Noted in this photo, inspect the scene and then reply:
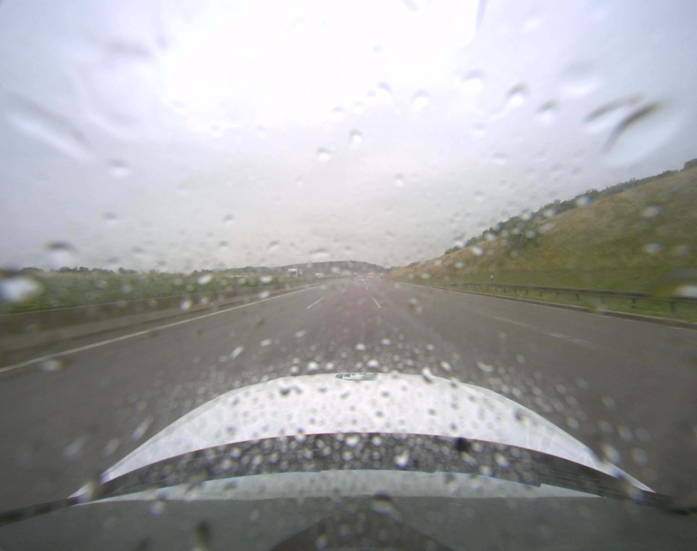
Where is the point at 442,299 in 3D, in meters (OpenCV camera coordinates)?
(5.50, 1.56, 16.07)

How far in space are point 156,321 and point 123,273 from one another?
41.2 meters

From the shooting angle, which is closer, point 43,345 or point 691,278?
point 43,345

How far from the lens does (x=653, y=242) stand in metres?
14.8

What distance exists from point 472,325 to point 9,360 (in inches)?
415

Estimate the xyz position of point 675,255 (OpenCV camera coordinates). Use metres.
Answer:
(15.98, -0.90, 12.95)

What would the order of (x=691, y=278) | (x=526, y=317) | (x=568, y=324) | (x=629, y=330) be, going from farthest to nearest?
(x=691, y=278)
(x=526, y=317)
(x=568, y=324)
(x=629, y=330)

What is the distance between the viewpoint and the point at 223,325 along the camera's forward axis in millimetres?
8246

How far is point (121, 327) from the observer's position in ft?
26.4

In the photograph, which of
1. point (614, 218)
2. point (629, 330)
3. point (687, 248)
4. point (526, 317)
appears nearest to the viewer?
point (629, 330)

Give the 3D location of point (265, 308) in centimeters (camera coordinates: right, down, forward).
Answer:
(-422, 164, 1245)

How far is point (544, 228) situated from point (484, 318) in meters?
28.7

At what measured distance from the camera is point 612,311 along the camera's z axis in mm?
9936

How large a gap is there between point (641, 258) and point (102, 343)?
77.5 feet

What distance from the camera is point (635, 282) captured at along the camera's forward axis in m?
13.4

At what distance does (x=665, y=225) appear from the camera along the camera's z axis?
15444 mm

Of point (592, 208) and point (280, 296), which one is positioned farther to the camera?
point (592, 208)

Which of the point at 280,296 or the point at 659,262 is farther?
the point at 280,296

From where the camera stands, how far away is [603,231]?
65.4 feet

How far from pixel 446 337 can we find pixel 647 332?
520 centimetres

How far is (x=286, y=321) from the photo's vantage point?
879cm

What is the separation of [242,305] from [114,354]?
8.73 m

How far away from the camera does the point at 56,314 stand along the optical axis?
649 centimetres
